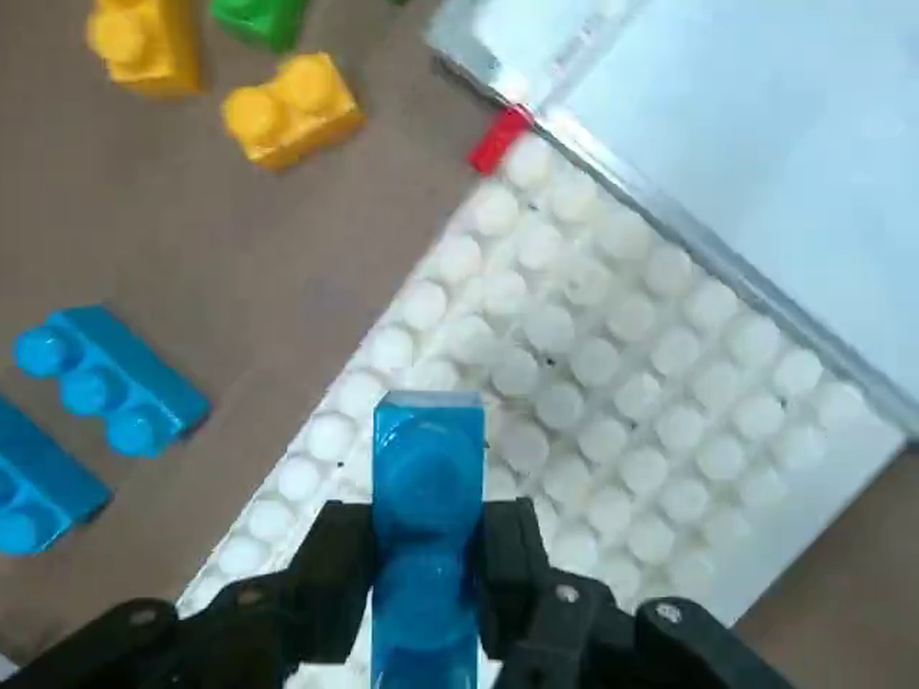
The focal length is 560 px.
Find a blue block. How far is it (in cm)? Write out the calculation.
Position in the image: (427, 483)
Opposite edges: (378, 538), (469, 541)
Size in pixels = sqrt((469 - 378)^2 + (541 - 538)^2) = 91 px
True size ≈ 2.1 cm
Depth = focal length * true size / size in pixels = 560 * 2.1 / 91 = 12.9 cm
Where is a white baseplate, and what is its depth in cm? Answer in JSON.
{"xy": [618, 431], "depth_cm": 31.3}
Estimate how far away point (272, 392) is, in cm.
35.2
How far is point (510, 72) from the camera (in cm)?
29.1
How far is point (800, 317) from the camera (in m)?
0.31
